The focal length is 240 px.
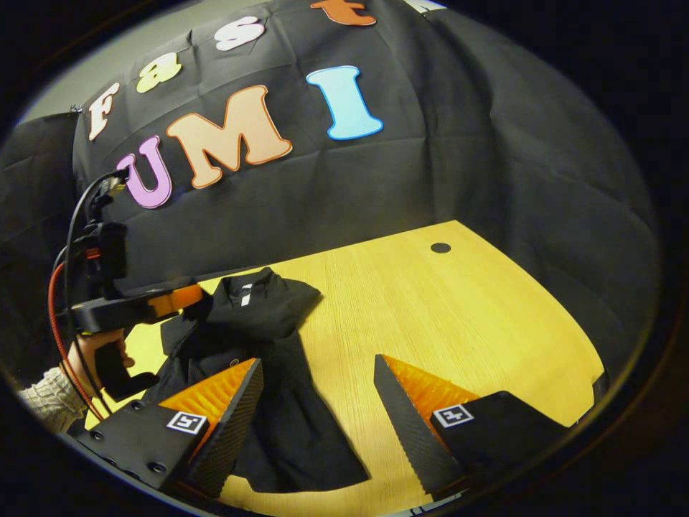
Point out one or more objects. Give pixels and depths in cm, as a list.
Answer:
- yellow table (465, 317): 37.0 cm
- black garment (269, 374): 32.0 cm

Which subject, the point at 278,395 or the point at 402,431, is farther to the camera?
the point at 278,395

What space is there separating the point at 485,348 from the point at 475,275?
213 millimetres

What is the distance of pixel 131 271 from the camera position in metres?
0.765

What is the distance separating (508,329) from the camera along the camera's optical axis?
12.45 inches

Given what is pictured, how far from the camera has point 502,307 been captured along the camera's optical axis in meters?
0.364

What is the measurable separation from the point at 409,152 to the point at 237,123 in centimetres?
52.2

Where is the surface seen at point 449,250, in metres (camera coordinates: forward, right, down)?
(0.575, 0.275, -0.028)

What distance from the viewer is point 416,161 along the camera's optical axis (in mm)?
649

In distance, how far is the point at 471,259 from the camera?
52.0 cm

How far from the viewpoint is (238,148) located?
0.597 m

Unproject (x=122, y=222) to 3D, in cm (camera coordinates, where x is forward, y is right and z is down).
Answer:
(66.2, -92.9, -21.7)

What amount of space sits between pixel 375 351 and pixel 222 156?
72.4cm

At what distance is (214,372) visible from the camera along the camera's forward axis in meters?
0.322

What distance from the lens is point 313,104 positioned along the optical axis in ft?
1.826

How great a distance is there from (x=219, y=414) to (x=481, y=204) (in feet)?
2.939

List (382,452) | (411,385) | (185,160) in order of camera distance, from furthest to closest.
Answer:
1. (185,160)
2. (382,452)
3. (411,385)

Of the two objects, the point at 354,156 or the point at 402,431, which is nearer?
the point at 402,431
